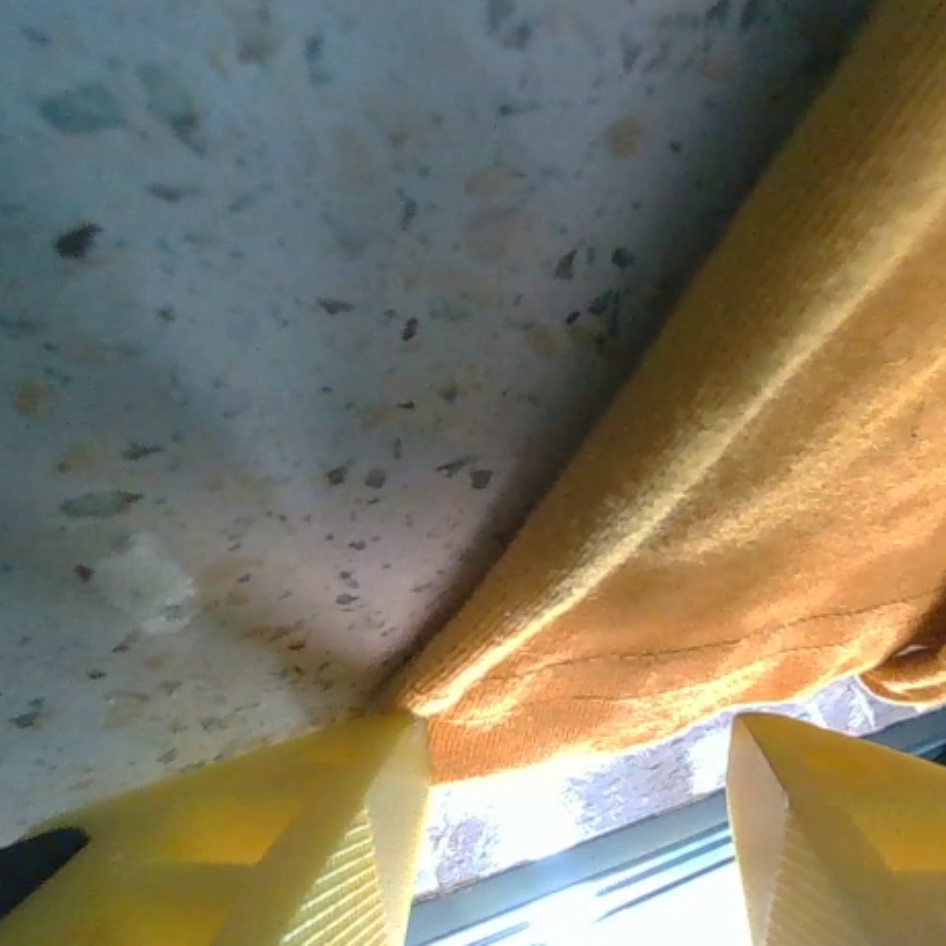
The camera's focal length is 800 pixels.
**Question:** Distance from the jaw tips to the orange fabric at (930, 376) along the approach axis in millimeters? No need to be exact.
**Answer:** Close to 14 mm.

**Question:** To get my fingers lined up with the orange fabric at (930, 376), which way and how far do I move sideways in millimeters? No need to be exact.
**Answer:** 38 mm to the right, approximately.

